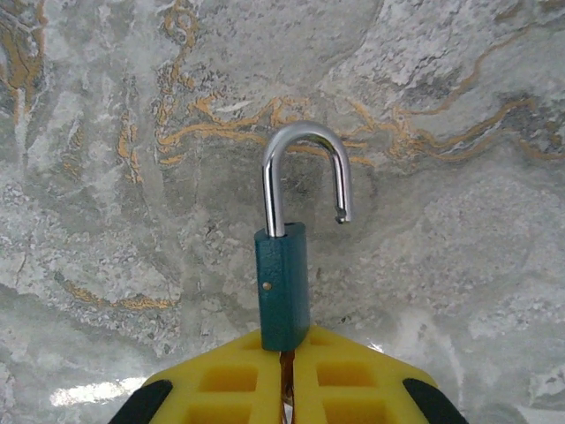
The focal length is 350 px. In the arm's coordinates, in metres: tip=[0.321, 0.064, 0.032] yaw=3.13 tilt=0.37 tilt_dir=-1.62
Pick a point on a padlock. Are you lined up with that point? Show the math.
Padlock: at (283, 287)
Where the gripper would land: (286, 316)
Offset right in the image: about 0.000 m
Offset up in the image: about 0.021 m
Image right, in the arm's axes = (cos(yaw), sin(yaw)) = (cos(3.13), sin(3.13)) = (-1.000, 0.012)
Image up, in the arm's axes = (-sin(yaw), cos(yaw)) = (-0.012, -1.000)
Move = offset right * image right + offset up * image up = 0.000 * (-1.000, 0.012) + 0.021 * (-0.012, -1.000) = (0.000, -0.021) m
New position = tip + move = (0.321, 0.064) + (0.000, -0.021) = (0.321, 0.043) m
Distance to move = sqrt(0.000^2 + (-0.021)^2) = 0.021 m
Lined up (within 0.02 m)? 0.021 >= 0.02, so no
